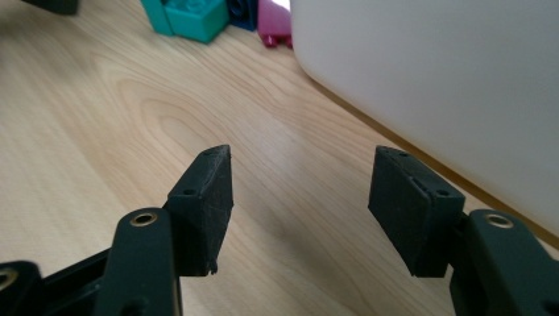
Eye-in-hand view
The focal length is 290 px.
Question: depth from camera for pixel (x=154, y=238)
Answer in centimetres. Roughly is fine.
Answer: roughly 6 centimetres

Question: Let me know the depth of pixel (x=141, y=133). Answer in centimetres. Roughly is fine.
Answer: roughly 17 centimetres

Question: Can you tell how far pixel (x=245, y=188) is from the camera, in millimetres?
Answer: roughly 143 millimetres

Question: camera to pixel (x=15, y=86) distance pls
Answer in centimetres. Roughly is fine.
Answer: roughly 20 centimetres

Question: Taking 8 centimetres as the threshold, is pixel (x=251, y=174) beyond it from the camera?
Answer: yep

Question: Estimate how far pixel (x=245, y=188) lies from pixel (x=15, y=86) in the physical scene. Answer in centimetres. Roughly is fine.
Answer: roughly 19 centimetres

